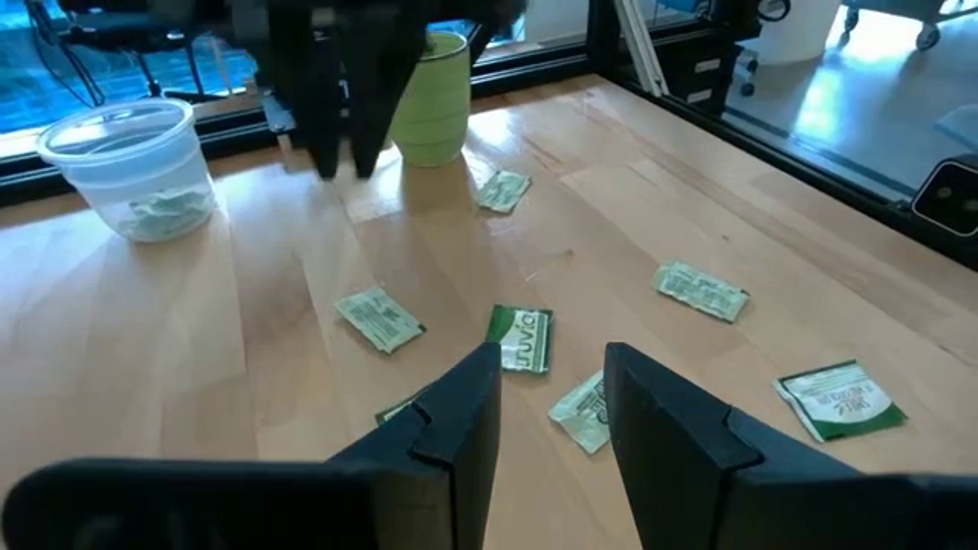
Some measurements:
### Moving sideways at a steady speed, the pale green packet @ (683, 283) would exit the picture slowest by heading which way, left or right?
Left

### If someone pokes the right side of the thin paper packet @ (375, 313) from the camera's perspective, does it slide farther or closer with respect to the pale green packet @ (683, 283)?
Farther

